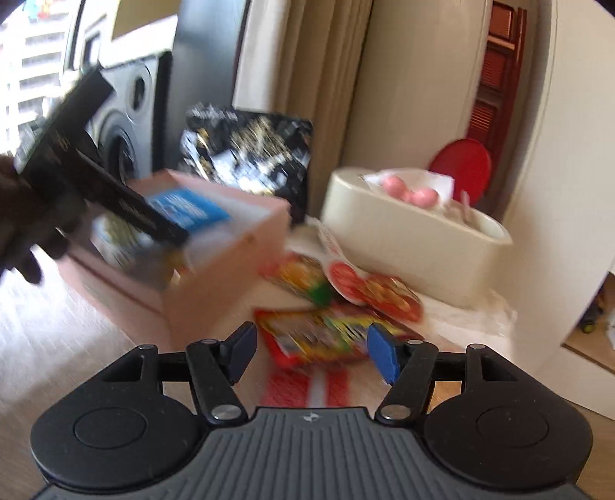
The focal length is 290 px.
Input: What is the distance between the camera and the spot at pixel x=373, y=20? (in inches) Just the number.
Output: 21.0
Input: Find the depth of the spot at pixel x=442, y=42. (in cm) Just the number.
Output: 50.5
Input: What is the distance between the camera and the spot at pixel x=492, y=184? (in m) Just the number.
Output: 0.889
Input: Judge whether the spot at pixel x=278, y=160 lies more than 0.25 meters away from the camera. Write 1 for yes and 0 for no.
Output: 1
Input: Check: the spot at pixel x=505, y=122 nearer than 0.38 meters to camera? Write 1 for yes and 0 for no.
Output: 0
